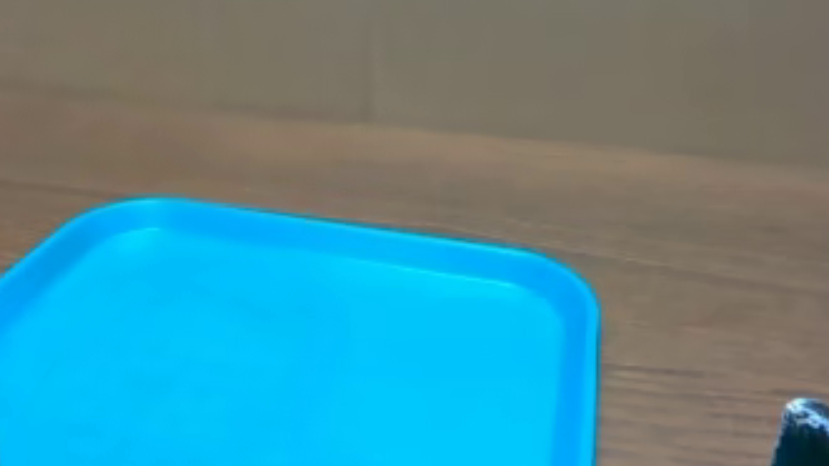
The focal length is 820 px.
Do we move right or left to line up with the blue plate at pixel (289, 389)?
Pretty sure it's left.
What is the projected distance from the fingertips to the blue plate at pixel (289, 389) along the approach direction?
21.7 centimeters forward.
